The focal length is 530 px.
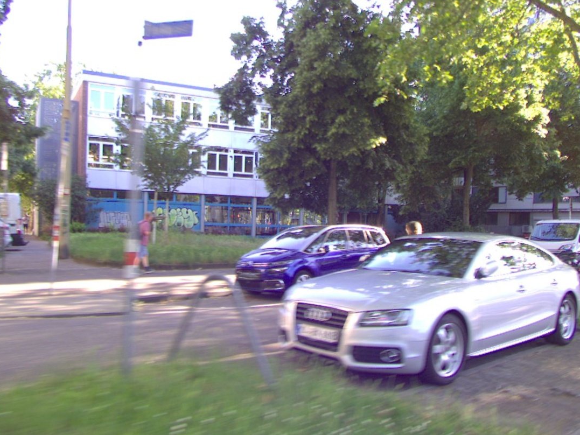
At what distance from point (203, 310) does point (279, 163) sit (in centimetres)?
1204

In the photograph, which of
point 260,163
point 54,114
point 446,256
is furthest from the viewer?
point 54,114

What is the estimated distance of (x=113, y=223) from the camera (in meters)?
33.8

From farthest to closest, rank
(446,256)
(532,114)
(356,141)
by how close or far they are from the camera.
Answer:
(532,114), (356,141), (446,256)

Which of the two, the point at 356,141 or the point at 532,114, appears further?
the point at 532,114

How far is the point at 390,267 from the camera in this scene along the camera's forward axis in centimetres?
588

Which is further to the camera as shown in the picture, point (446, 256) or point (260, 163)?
point (260, 163)

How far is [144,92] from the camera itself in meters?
4.20

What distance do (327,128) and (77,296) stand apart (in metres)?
13.1

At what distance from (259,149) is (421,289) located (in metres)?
16.4

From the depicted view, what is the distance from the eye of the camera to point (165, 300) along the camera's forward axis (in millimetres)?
11099

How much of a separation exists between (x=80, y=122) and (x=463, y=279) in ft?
125

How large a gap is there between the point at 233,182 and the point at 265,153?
2285cm

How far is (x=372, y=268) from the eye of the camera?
19.5 ft

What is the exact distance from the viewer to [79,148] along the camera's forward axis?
38559 millimetres

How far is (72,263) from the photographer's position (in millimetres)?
15561

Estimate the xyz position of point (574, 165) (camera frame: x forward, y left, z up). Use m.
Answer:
(37.97, -19.40, 3.39)

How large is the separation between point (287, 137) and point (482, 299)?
17427 millimetres

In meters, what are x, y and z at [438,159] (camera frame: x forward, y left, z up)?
(29.73, -8.01, 3.06)

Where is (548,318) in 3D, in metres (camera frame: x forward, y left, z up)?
(6.41, -3.00, -1.14)

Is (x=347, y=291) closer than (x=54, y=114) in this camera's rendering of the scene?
Yes

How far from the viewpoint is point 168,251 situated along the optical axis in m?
16.7

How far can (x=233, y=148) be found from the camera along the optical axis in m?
43.6
